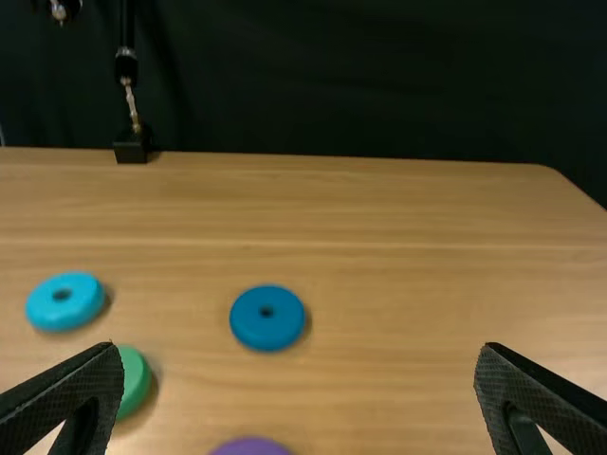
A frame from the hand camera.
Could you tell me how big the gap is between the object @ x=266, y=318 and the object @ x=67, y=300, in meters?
0.120
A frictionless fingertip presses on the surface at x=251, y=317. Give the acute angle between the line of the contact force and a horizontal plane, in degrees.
89
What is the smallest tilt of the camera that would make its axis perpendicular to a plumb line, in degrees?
37
